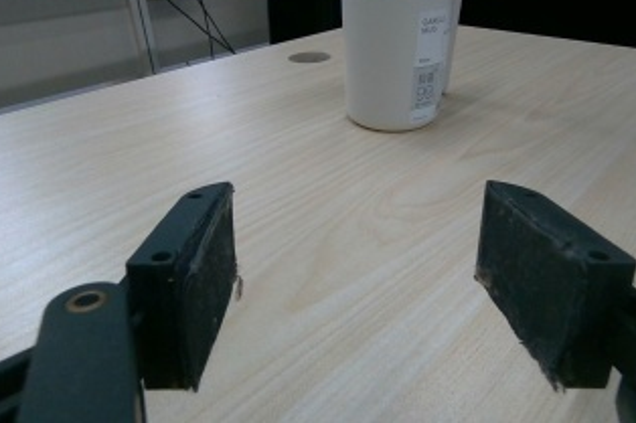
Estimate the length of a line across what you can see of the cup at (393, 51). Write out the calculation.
Real size ≈ 6.7 cm
Edges: (345, 51), (446, 51)
Apparent size = 446 - 345 = 101 px
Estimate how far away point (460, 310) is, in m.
0.170
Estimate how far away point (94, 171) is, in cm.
27.7
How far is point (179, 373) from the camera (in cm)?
7.1
